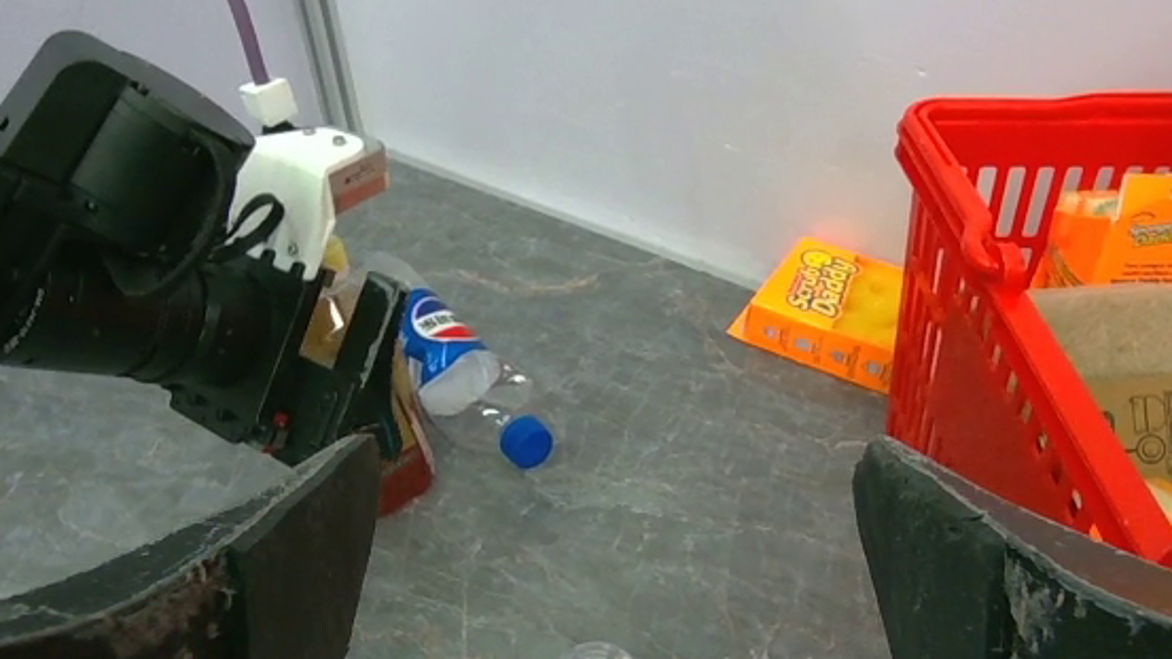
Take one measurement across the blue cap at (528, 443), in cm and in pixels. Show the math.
Actual size ≈ 3.4 cm
Edges: (508, 423), (546, 461)
Apparent size = √((546 − 508)² + (461 − 423)²) = 54 px
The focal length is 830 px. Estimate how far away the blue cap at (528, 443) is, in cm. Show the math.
Distance from the camera = focal length × actual size ÷ apparent size = 830 × 3.4 ÷ 54 = 52.3 cm
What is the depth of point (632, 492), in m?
0.540
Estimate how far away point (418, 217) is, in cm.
79.1
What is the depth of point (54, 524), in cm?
51.9
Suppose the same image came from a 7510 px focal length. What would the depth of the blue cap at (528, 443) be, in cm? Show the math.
Distance from the camera = focal length × actual size ÷ apparent size = 7510 × 3.4 ÷ 54 = 472.9 cm
